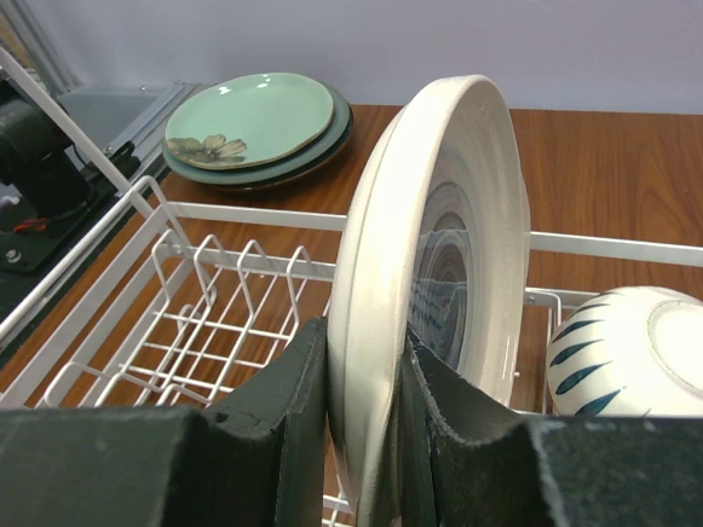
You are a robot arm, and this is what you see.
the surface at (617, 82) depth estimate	54.7 centimetres
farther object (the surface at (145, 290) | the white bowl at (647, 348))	the surface at (145, 290)
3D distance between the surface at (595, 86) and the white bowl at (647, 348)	44.6 centimetres
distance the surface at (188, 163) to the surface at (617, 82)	50.1 centimetres
